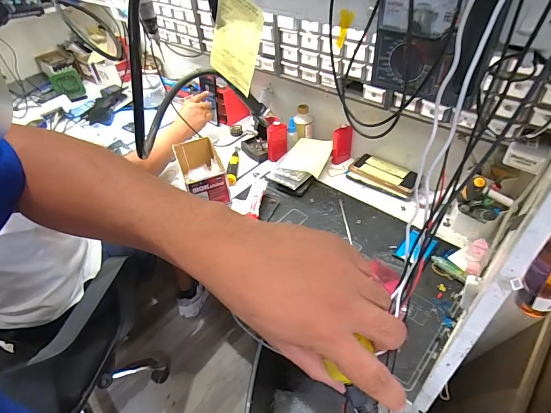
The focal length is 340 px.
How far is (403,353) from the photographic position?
1.797ft

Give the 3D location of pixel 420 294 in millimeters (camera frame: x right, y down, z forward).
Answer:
(268, 162, 629)

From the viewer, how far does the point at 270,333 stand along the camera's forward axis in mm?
226

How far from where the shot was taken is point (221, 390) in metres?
1.253

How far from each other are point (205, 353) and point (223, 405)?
0.223 m

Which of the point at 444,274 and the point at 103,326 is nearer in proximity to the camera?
the point at 444,274

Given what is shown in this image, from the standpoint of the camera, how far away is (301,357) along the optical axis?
24.6cm

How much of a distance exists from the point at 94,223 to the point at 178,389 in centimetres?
123.2

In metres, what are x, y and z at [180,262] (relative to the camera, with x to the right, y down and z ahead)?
(-0.068, 0.040, 0.242)

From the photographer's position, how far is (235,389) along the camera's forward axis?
124.4 cm

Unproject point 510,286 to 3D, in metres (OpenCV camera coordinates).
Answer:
(0.230, 0.078, 0.335)

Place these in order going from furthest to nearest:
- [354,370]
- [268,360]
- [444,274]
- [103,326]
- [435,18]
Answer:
[268,360] > [103,326] > [444,274] > [435,18] > [354,370]

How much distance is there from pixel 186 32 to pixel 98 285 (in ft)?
2.305

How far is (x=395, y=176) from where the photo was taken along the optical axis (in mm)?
818

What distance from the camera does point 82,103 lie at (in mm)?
1233

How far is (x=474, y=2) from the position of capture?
285 millimetres

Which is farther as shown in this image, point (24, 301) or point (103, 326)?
point (103, 326)

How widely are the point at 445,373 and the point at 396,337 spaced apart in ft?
0.932

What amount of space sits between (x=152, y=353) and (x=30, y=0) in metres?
1.307

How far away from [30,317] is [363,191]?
0.846m

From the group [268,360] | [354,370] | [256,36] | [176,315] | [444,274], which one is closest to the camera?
[354,370]

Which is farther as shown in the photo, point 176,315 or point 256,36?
point 176,315

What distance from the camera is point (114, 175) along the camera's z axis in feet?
0.917
